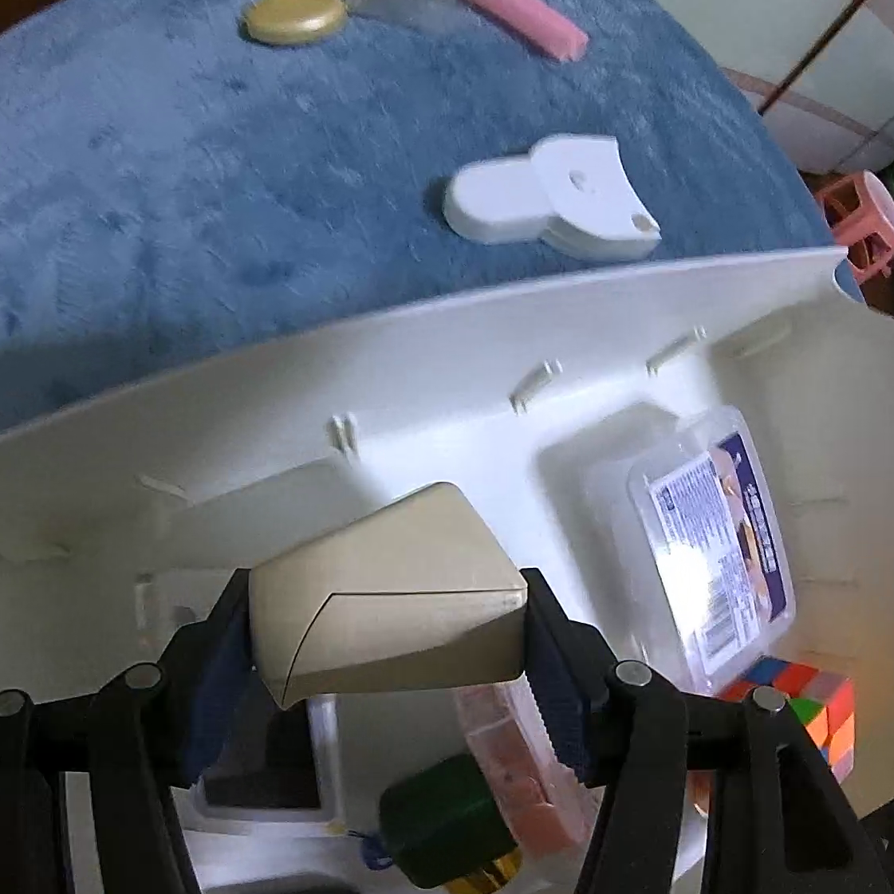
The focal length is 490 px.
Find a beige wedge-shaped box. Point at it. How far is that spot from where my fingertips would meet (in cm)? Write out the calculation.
Where the fingertips would meet: pixel (382, 582), depth ≈ 13.1 cm
Beige wedge-shaped box: pixel (382, 575), depth ≈ 9.8 cm
Forward = object depth − fingertip depth = 9.8 − 13.1 = -3.3 cm
Right of the fingertips ≈ 0.0 cm
Down from the fingertips ≈ -1.0 cm
Total distance = √(forward² + right² + down²) = √((-3.3)² + 0.0² + (-1.0)²) = 3.4 cm
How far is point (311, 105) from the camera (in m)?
0.179
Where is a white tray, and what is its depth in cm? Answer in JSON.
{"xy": [302, 352], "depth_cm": 8.0}
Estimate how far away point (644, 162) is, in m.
0.186
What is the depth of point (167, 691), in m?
0.070
